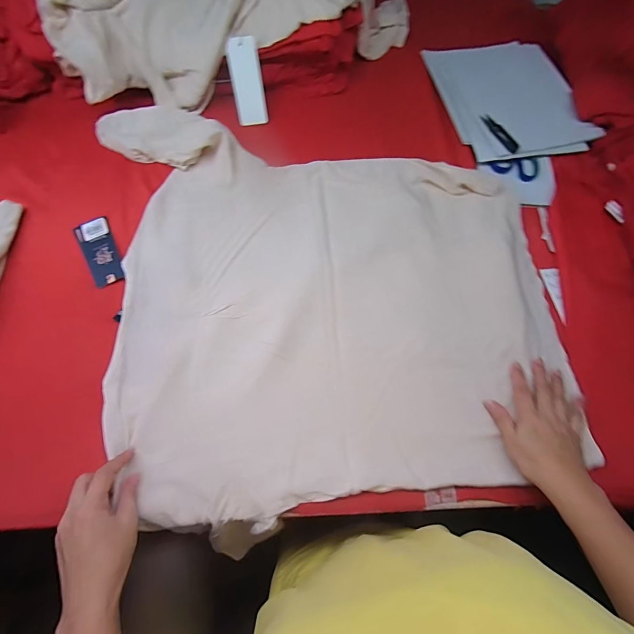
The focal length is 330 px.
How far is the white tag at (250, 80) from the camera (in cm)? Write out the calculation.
Edges: (239, 36), (253, 125)
Actual size ~ 15.4 cm
Size in pixels = sqrt((253 - 239)**2 + (125 - 36)**2) = 90 px
Distance = focal length * actual size / size in pixels = 330 * 15.4 / 90 = 56.5 cm
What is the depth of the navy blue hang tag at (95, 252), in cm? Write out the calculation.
Edges: (88, 221), (113, 284)
Actual size ~ 10.1 cm
Size in pixels = sqrt((113 - 88)**2 + (284 - 221)**2) = 68 px
Distance = focal length * actual size / size in pixels = 330 * 10.1 / 68 = 49.0 cm
